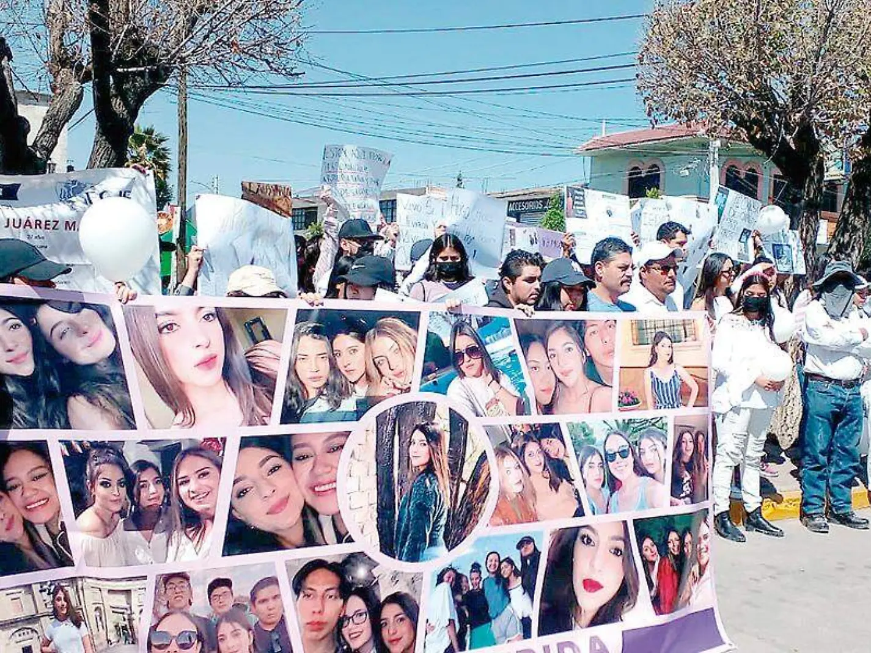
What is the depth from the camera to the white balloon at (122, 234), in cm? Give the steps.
Edge pixels: (116, 197), (116, 282)
True size across the line of sight ≈ 31.0 cm
Size in the image = 282 − 197 = 85 px
Focal length ≈ 980 px
Distance from the camera = focal length × true size / size in the image = 980 × 31.0 / 85 = 357.4 cm
